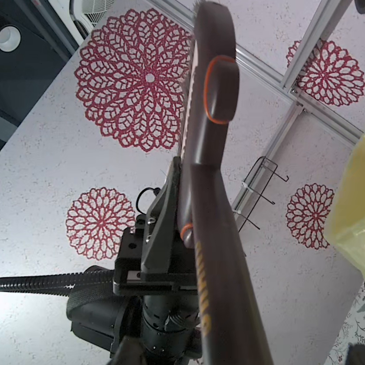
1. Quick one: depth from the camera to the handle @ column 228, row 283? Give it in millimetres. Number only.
101
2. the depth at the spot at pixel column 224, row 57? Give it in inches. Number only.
6.0
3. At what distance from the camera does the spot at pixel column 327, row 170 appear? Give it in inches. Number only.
30.2
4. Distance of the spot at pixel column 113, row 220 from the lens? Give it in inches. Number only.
31.3
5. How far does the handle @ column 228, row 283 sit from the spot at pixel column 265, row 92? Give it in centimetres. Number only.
79.1
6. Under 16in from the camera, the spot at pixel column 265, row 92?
no
